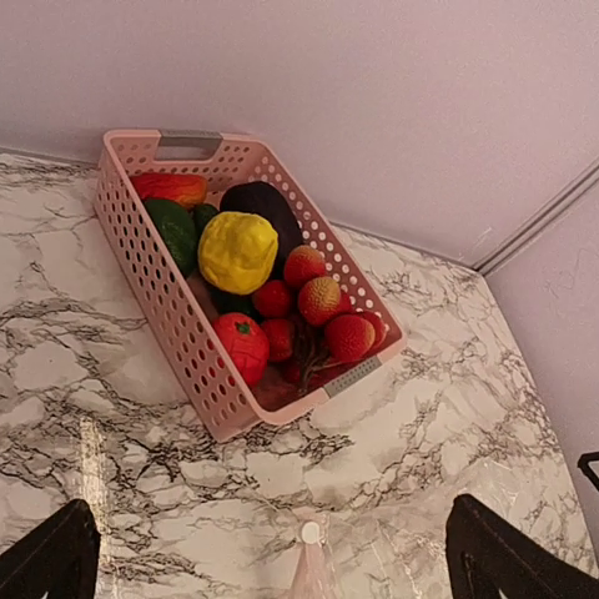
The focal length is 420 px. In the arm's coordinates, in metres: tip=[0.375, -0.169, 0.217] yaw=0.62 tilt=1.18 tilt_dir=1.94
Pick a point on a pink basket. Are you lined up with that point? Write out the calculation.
Pink basket: at (230, 408)
Going straight down, the gripper lands at: (111, 558)
Offset right in the image ≈ 0.061 m
Offset up in the image ≈ 0.111 m
Image right, in the arm's axes = (cos(yaw), sin(yaw)) = (cos(0.62), sin(0.62)) = (0.814, 0.581)
Image up, in the arm's axes = (-sin(yaw), cos(yaw)) = (-0.581, 0.814)
Move = offset right × image right + offset up × image up = 0.061 × (0.814, 0.581) + 0.111 × (-0.581, 0.814) = (-0.015, 0.126) m
Goal = tip + move = (0.375, -0.169) + (-0.015, 0.126) = (0.360, -0.043) m
Length of the move = √((-0.015)² + 0.126²) = 0.127 m
Lined up (within 0.02 m)? 0.127 ≥ 0.02, so no
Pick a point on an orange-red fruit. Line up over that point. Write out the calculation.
Orange-red fruit: at (305, 265)
Going straight down, the gripper lands at: (111, 558)
Offset right in the image ≈ 0.100 m
Offset up in the image ≈ 0.231 m
Image right, in the arm's axes = (cos(yaw), sin(yaw)) = (cos(0.62), sin(0.62)) = (0.814, 0.581)
Image up, in the arm's axes = (-sin(yaw), cos(yaw)) = (-0.581, 0.814)
Move = offset right × image right + offset up × image up = 0.100 × (0.814, 0.581) + 0.231 × (-0.581, 0.814) = (-0.053, 0.246) m
Goal = tip + move = (0.375, -0.169) + (-0.053, 0.246) = (0.322, 0.077) m
Length of the move = √((-0.053)² + 0.246²) = 0.252 m
Lined up before moving (within 0.02 m)? 0.252 ≥ 0.02, so no
